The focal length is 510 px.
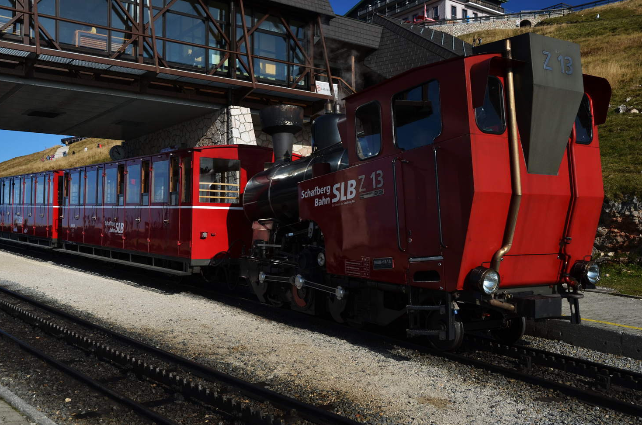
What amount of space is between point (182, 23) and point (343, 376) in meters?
13.3

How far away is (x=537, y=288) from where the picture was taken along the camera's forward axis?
5568 millimetres

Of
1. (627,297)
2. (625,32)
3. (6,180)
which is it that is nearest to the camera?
(627,297)

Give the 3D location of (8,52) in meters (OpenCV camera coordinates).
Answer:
(-7.42, -3.80, 11.92)

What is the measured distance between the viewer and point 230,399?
14.3ft

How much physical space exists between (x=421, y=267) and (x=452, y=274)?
0.41 m

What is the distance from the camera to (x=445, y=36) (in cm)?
2243

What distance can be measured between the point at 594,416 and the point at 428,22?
177 ft

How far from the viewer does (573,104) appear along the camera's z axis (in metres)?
5.28

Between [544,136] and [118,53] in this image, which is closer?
[544,136]

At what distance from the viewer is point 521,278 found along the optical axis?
17.8 ft

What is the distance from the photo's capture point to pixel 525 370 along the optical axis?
551cm

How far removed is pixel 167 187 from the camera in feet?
35.4

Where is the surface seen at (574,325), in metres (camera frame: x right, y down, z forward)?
(3.24, 1.44, 6.55)

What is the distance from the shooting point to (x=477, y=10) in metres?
64.9

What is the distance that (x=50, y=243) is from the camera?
17.5 meters

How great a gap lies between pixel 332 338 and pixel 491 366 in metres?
2.20

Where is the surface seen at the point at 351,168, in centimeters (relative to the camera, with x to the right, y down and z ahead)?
(38, -55, 636)

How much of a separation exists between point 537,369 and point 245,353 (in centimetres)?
329

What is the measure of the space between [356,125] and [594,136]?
2.73 meters

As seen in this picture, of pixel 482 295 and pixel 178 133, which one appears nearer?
pixel 482 295

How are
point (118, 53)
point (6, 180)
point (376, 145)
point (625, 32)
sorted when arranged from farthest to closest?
1. point (625, 32)
2. point (6, 180)
3. point (118, 53)
4. point (376, 145)

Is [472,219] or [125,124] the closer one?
[472,219]
